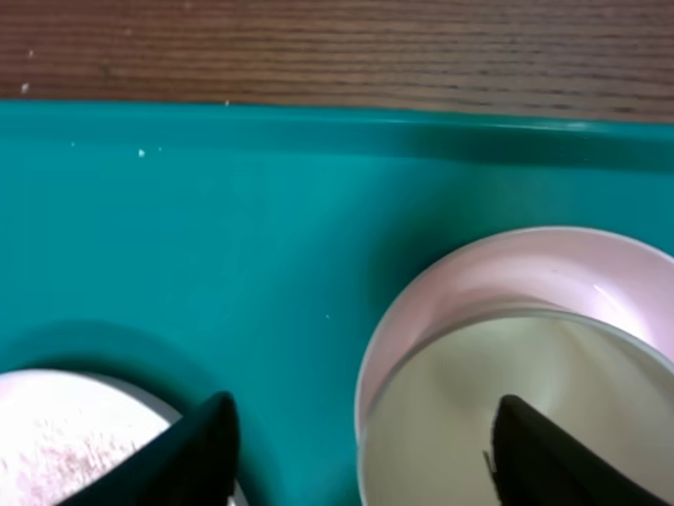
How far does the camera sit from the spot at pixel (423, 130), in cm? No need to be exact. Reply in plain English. In this image, the depth of the spot at pixel (423, 130) is roughly 17 cm.
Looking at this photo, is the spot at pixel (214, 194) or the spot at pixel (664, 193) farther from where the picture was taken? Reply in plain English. Checking the spot at pixel (214, 194) against the spot at pixel (664, 193), the farther from the camera turns out to be the spot at pixel (214, 194).
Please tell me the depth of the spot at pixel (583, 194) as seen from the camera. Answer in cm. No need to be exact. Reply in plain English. Measured from the camera, the spot at pixel (583, 194) is 17 cm away.
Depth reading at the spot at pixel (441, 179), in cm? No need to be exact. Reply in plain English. The camera is separated from the spot at pixel (441, 179) by 18 cm.
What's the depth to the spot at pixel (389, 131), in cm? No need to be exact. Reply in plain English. As far as I can tell, the spot at pixel (389, 131) is 17 cm from the camera.
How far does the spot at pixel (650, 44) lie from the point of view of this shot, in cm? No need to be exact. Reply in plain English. Relative to the camera, the spot at pixel (650, 44) sits at a depth of 16 cm.
